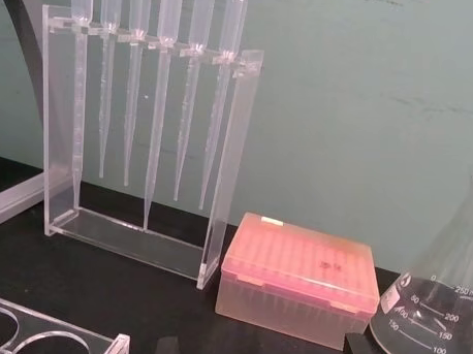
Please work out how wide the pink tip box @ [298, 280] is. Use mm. Roughly 112 mm
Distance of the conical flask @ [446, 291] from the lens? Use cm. Roughly 28.7 cm
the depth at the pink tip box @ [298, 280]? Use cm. Roughly 29.3 cm
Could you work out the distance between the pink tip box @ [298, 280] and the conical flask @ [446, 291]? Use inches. Roughly 4.1 in
